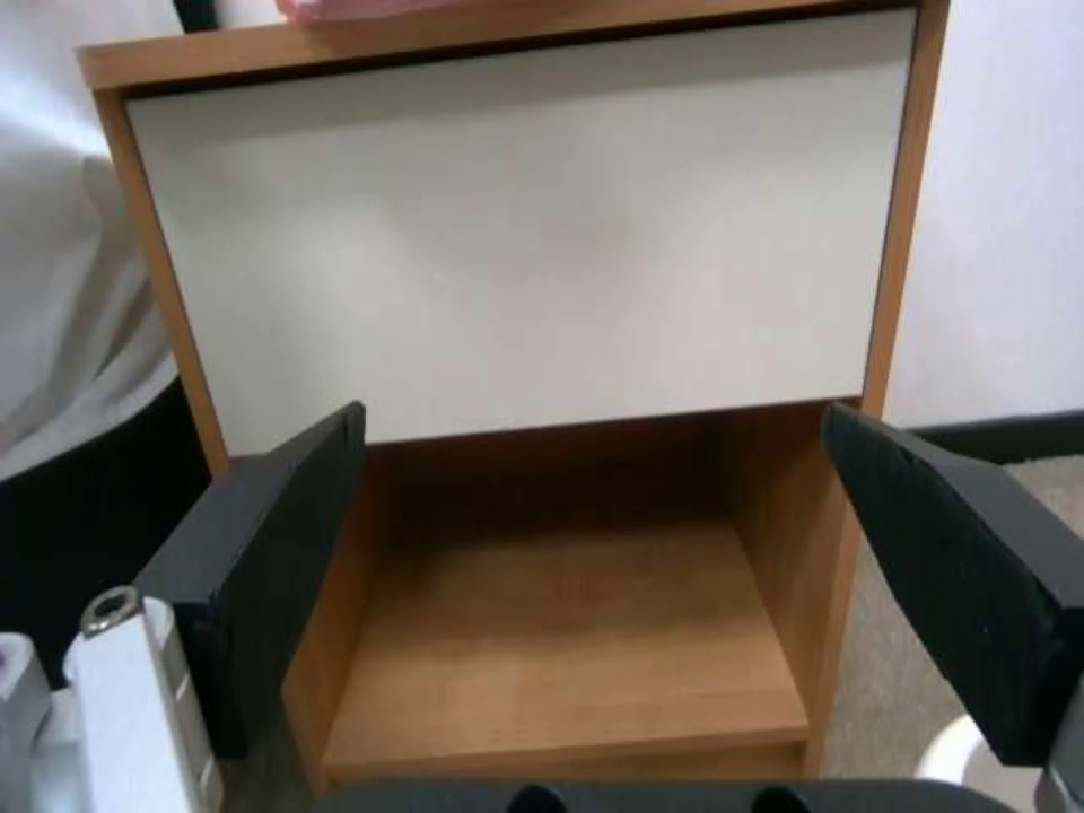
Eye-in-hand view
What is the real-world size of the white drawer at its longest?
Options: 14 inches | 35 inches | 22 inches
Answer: 14 inches
